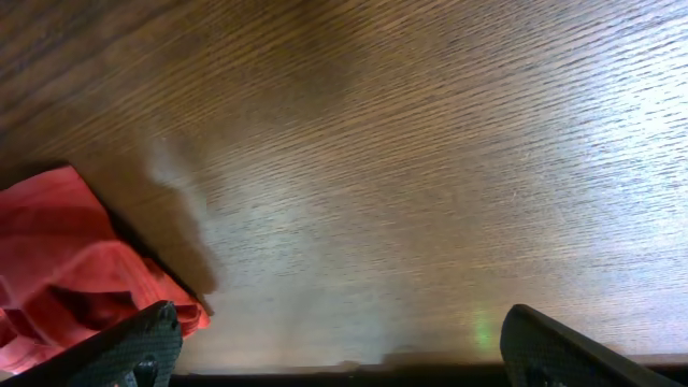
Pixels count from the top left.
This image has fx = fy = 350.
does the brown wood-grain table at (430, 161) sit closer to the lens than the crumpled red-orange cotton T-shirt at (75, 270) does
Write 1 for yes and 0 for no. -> 1
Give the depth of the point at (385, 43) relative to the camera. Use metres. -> 0.130 m
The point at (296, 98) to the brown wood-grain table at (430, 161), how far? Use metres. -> 0.067 m
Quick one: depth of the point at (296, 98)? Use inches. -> 6.0 in
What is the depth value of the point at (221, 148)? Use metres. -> 0.180 m
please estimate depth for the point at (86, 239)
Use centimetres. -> 21.3 cm
